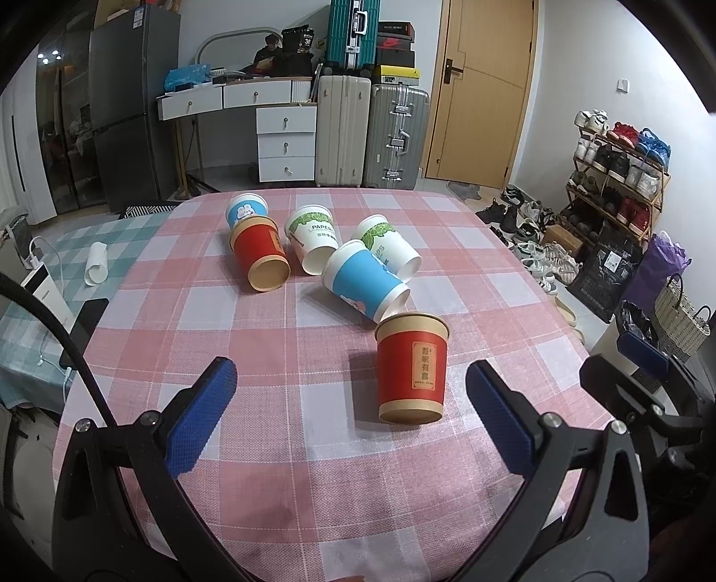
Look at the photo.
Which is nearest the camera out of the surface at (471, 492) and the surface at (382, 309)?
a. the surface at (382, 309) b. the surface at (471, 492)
b

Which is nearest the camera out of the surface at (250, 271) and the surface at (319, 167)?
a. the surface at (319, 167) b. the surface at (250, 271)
b

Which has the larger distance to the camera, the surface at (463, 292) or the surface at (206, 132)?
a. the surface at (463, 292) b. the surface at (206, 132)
b

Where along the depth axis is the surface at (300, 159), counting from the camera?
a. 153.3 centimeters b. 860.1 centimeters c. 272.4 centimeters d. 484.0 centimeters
a

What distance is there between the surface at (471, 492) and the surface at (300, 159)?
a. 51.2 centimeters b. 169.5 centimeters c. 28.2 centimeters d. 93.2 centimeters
b

